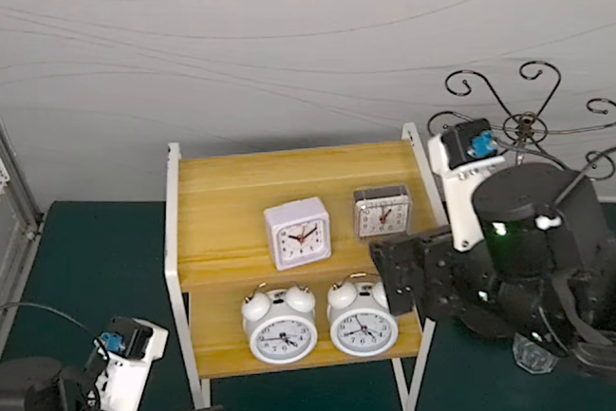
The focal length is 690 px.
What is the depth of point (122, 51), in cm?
102.3
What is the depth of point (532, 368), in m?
1.02
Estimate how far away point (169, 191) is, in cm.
75.8
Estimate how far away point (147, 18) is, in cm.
98.9
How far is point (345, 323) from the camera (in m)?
0.81
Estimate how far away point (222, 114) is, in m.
1.09
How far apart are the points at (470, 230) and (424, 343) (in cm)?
41.8
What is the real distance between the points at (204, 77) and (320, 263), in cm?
49.7
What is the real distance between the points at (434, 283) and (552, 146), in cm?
43.6
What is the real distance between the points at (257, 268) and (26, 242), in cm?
70.4
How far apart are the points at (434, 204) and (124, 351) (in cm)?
35.4
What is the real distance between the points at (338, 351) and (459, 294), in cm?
30.9
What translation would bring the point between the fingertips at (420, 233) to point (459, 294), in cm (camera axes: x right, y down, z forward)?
2.0, 5.4, -8.4
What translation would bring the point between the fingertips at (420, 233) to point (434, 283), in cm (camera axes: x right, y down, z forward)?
-0.2, 4.4, -9.6
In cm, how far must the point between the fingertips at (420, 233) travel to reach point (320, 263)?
12.3
